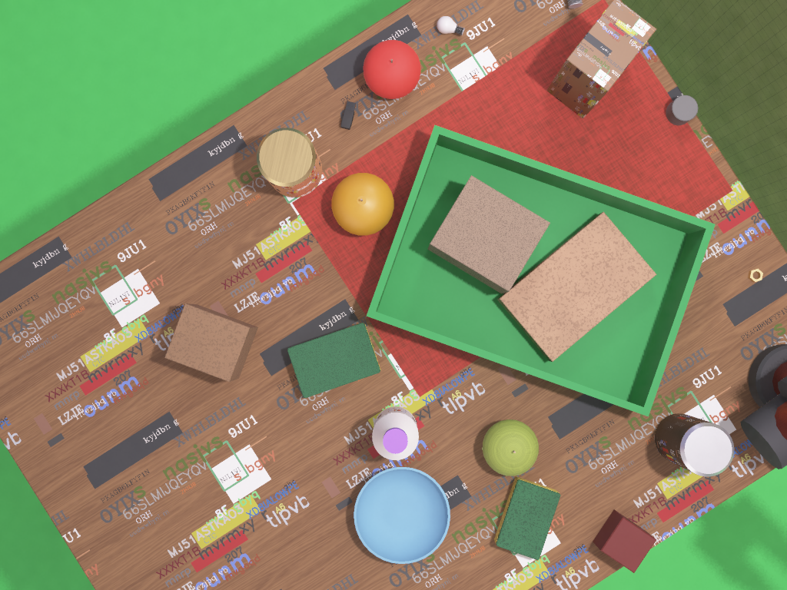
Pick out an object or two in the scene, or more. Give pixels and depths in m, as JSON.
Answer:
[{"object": "bottle", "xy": [395, 433], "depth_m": 1.122}, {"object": "bulb", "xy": [449, 26], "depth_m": 1.258}]

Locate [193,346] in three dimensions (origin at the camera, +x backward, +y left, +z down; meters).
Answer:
(-1.192, 0.255, 0.066)

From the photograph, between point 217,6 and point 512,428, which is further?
point 217,6

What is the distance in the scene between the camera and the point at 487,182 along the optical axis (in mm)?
1269

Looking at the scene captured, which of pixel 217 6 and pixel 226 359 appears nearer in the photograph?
pixel 226 359

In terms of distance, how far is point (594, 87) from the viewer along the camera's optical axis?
114.3cm

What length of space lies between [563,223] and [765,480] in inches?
39.00

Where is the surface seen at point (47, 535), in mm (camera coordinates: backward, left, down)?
(-1944, 719, 500)

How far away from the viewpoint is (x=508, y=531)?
1230 millimetres

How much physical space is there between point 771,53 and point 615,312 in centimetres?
54.4

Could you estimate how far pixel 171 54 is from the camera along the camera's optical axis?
1.97 metres

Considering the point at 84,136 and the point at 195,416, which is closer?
the point at 195,416

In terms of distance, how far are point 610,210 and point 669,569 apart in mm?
997

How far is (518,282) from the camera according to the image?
124.4 cm

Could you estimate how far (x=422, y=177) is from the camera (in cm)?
119.7

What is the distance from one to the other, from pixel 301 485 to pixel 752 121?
40.67 inches

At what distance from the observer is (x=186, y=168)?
1274mm

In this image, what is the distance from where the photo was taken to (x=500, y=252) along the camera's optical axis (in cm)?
118.0
